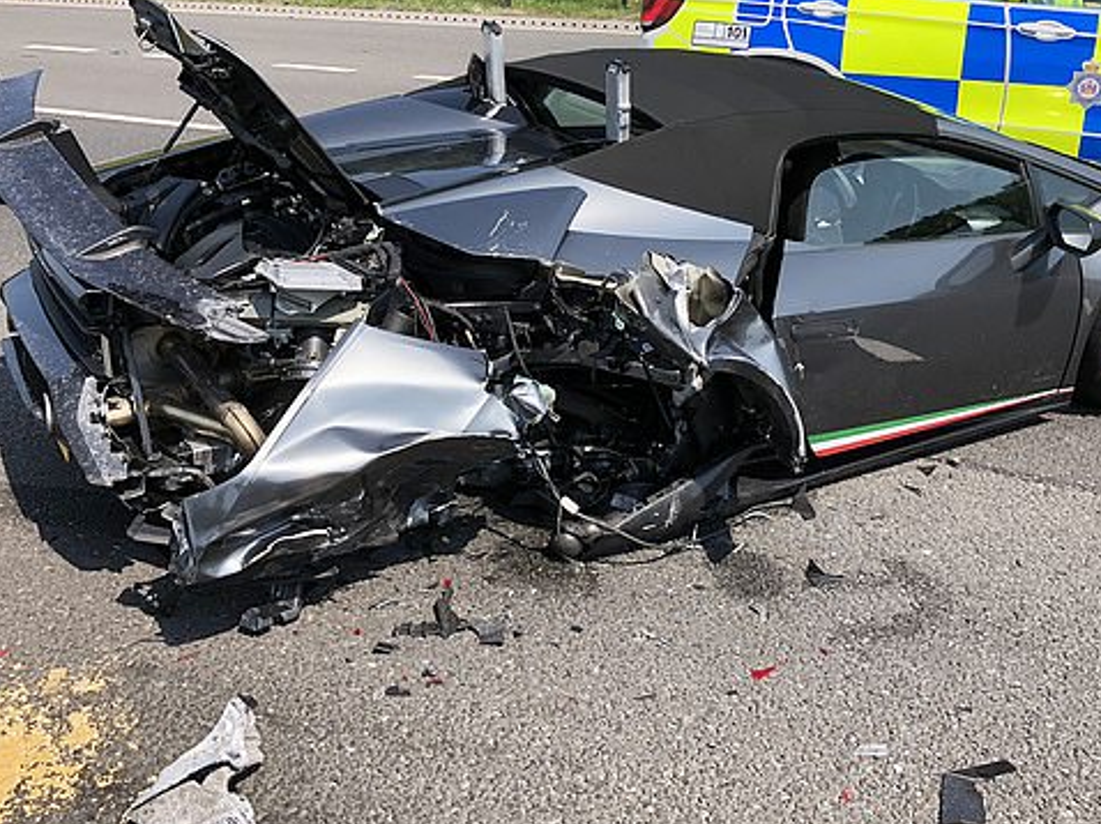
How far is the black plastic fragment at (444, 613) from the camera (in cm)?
326.2
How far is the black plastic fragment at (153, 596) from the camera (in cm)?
339.8
